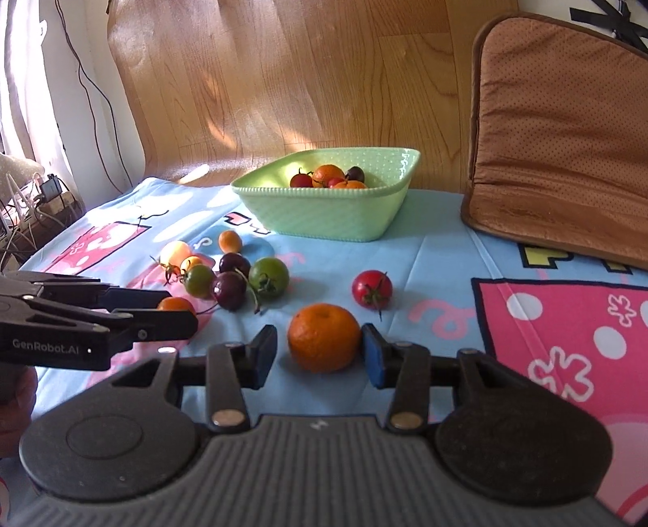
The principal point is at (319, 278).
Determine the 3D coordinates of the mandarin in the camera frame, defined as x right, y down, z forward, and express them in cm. [0.4, 3.6, 13.9]
